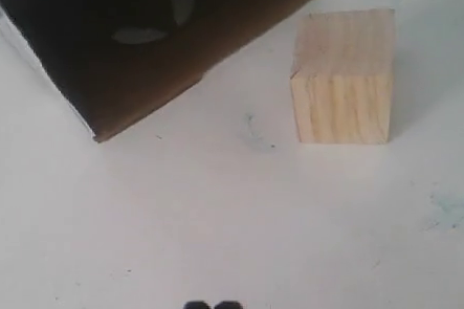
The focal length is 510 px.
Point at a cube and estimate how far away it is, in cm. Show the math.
Pixel: (345, 51)
Endpoints: (341, 142), (343, 11)
Size in pixels = √((343 − 341)² + (142 − 11)²) = 131 px
Physical size ≈ 8.6 cm
Depth = focal length × physical size ÷ size in pixels = 510 × 8.6 ÷ 131 = 33.5 cm
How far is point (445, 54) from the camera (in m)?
0.39
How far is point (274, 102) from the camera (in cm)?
39.5
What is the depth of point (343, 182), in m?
0.34
